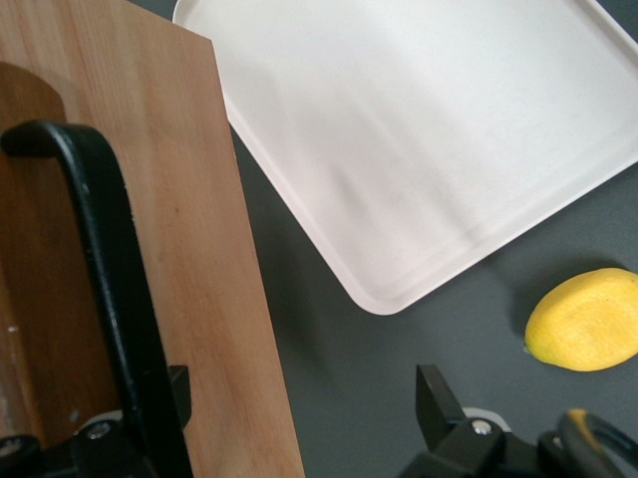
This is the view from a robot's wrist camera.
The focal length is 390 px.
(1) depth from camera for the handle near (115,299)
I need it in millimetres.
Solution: Depth: 100 millimetres.
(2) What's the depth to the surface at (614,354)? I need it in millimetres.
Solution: Maybe 243 millimetres.
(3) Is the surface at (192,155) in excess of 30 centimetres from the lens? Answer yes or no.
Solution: No
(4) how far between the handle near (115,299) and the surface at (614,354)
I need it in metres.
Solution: About 0.286 metres.
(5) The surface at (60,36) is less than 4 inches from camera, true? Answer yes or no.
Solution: No
